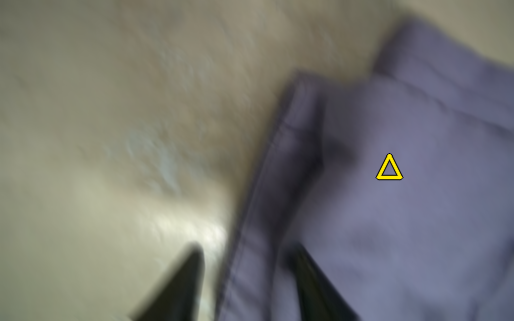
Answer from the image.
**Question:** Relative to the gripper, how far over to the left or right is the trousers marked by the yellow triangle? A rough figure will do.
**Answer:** 67 mm to the right

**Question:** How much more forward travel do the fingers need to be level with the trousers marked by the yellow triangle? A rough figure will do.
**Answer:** 12 mm

